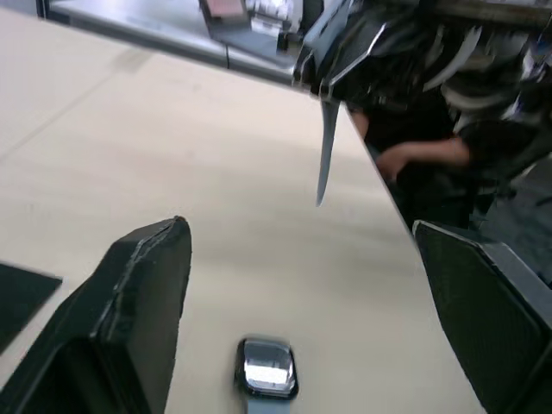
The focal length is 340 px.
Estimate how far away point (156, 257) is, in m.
0.069
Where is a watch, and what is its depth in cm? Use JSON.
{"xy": [265, 373], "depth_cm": 18.4}
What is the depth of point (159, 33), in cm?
86.3
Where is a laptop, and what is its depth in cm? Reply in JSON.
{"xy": [230, 26], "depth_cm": 103.2}
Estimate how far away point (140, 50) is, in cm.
61.6
